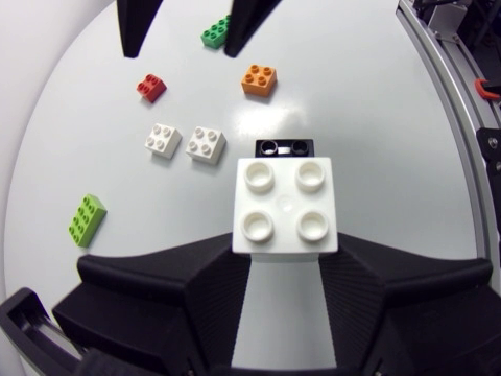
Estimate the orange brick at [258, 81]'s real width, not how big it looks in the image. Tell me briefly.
I'd put it at 1.4 inches.

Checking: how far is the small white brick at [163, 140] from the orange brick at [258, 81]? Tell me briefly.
It's about 4.9 inches.

